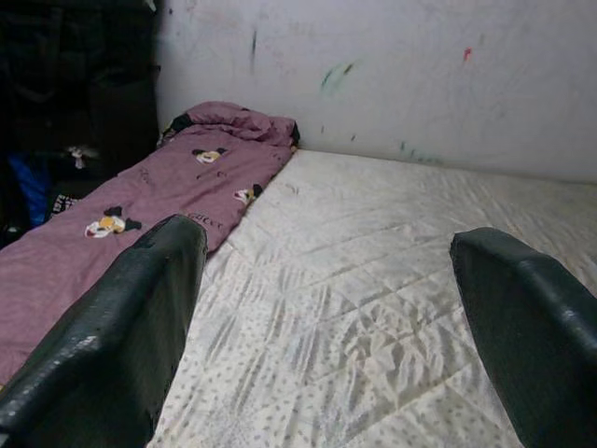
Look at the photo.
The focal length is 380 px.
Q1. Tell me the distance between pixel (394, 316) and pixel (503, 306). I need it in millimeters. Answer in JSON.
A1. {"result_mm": 606}

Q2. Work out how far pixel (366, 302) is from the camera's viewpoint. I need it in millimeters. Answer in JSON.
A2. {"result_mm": 682}

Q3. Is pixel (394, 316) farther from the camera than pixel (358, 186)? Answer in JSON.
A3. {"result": false}

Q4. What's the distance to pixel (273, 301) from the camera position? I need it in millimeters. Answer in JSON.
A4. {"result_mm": 672}

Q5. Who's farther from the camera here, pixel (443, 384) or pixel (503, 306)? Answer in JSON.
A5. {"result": "pixel (443, 384)"}

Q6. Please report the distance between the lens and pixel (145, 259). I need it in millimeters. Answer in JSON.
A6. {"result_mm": 73}

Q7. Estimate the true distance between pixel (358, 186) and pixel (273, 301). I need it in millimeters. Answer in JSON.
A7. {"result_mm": 576}

